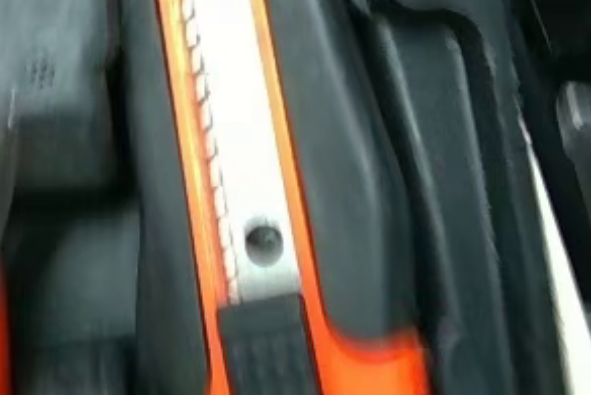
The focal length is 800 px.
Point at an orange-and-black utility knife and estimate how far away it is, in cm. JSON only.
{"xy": [280, 349], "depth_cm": 10.0}
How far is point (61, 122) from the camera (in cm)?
10.7
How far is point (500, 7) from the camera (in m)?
0.111
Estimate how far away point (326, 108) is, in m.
0.107
